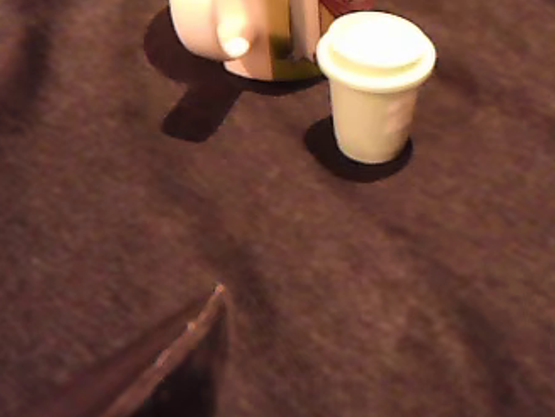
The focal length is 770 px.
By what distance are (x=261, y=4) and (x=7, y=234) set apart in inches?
4.34

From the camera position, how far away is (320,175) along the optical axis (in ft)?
0.830

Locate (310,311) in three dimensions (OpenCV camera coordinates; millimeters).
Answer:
(9, 28, 216)

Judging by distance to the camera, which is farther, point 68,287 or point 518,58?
point 518,58

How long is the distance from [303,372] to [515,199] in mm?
91

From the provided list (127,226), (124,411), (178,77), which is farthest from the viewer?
(178,77)

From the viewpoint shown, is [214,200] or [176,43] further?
[176,43]

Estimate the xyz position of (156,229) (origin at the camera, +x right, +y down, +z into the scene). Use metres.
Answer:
(-0.036, 0.006, 0.239)

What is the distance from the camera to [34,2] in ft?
1.070

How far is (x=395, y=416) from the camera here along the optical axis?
0.632 ft

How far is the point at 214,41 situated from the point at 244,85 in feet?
0.145

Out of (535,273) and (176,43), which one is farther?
(176,43)

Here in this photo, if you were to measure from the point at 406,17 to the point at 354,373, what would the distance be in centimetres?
17.0

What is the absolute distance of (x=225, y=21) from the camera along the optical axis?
0.269m

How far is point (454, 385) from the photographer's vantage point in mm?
197

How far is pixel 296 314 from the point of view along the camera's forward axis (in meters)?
0.215

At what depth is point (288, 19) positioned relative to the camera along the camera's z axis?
10.62 inches

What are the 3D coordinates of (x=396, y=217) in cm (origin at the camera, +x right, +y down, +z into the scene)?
(3.7, 0.3, 23.9)

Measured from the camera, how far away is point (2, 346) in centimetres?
21.3

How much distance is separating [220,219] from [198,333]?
124 millimetres

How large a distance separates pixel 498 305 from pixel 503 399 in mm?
29

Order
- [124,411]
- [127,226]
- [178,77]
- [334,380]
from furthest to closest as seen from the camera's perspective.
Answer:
[178,77] → [127,226] → [334,380] → [124,411]

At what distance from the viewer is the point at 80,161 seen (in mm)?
261
